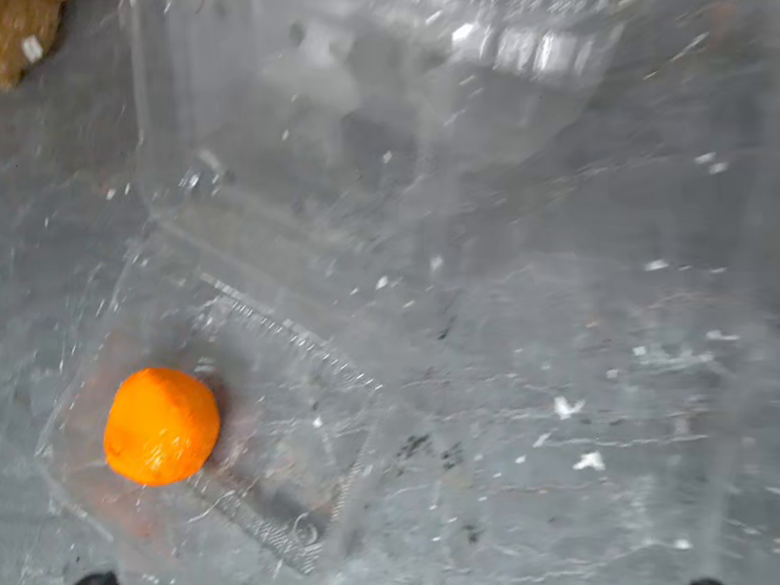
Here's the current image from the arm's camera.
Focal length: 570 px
the orange breadth (mm): 56
